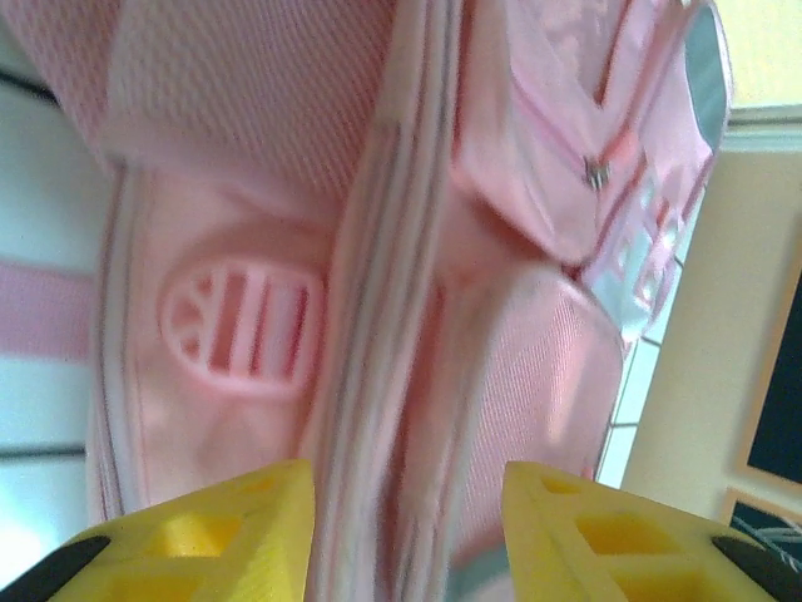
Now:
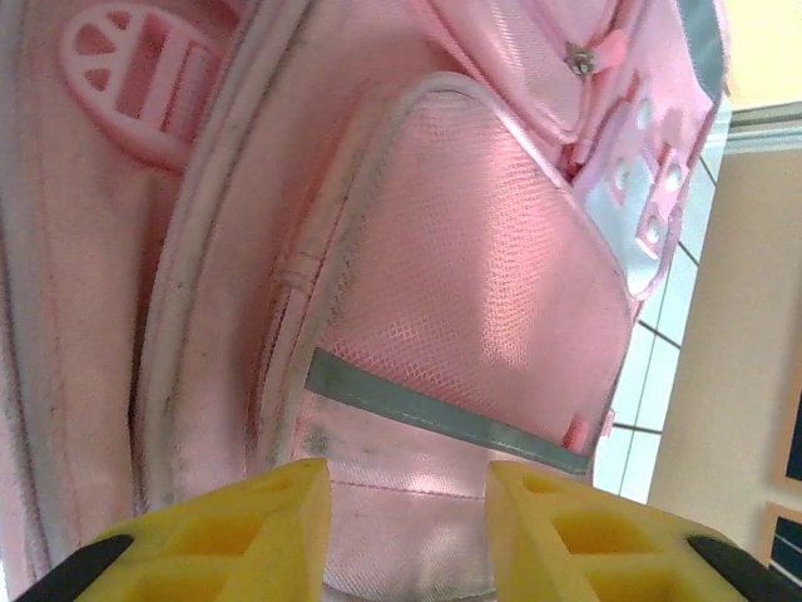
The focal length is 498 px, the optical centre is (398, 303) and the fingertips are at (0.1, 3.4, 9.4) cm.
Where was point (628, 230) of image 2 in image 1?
[626, 291]
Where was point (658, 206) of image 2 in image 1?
[654, 261]
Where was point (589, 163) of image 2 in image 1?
[597, 257]
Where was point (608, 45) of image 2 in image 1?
[622, 151]
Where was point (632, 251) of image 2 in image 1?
[628, 309]
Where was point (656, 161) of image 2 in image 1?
[654, 223]
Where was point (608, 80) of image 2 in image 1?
[618, 177]
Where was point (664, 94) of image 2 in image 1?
[667, 158]
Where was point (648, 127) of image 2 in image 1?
[650, 199]
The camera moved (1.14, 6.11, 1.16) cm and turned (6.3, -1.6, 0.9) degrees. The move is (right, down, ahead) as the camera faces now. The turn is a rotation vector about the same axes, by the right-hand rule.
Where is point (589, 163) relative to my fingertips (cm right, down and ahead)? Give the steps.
Same point in image 1: (597, 257)
Lens distortion: small
Corrected for the turn = (597, 257) rotated by (-6.3, 1.6, -0.9) degrees = (612, 308)
Parallax in y = 308 - 163 = 145 px
Pixels from centre = 308 - 303 = 5 px
Depth = (focal length * move down - pixels from centre * move ahead) / parallax = (498 * 6.11 - 5 * 1.16) / 145 = (3042.78 - 5.8) / 145 = 3036.98 / 145 = 20.9 cm
Right of the camera = (x - centre x) * depth / focal length = (589 - 398) * 20.9 / 498 = 8.0 cm
Down from the camera = (y - centre y) * depth / focal length = (163 - 303) * 20.9 / 498 = -5.9 cm
From the fingertips = (right, down, depth) - fingertips = (8.0, -5.9, 20.9) - (0.1, 3.4, 9.4) = (7.9, -9.3, 11.5) cm
Would the fingertips close on that exact spot? no
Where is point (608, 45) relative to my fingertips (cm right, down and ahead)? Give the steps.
Same point in image 1: (622, 151)
Lens distortion: small
Corrected for the turn = (622, 151) rotated by (-6.3, 1.6, -0.9) degrees = (631, 204)
Parallax in y = 204 - 45 = 159 px
Pixels from centre = 204 - 303 = -99 px
Depth = (focal length * move down - pixels from centre * move ahead) / parallax = (498 * 6.11 - (-99) * 1.16) / 159 = (3042.78 - (-114.84)) / 159 = 3157.62 / 159 = 19.9 cm
Right of the camera = (x - centre x) * depth / focal length = (608 - 398) * 19.9 / 498 = 8.4 cm
Down from the camera = (y - centre y) * depth / focal length = (45 - 303) * 19.9 / 498 = -10.3 cm
From the fingertips = (right, down, depth) - fingertips = (8.4, -10.3, 19.9) - (0.1, 3.4, 9.4) = (8.3, -13.7, 10.5) cm
Would the fingertips close on that exact spot? no
